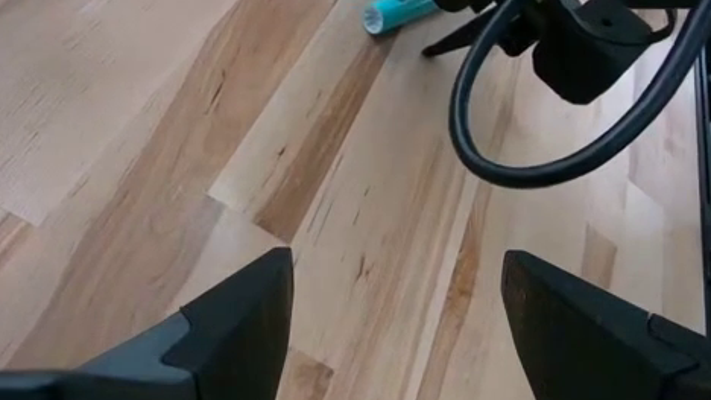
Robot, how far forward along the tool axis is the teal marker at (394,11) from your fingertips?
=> 22.8 centimetres along the approach axis.
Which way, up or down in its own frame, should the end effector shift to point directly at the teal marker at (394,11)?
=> Move up.
